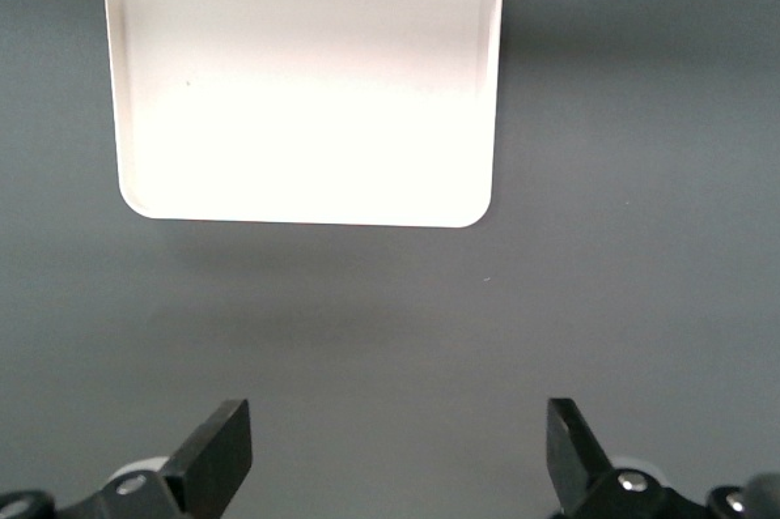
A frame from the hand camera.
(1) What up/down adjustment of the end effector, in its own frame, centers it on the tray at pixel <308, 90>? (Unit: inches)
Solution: up: 5.9
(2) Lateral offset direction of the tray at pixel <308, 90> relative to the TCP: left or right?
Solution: left
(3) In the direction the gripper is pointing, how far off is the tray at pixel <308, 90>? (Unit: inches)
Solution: 14.4
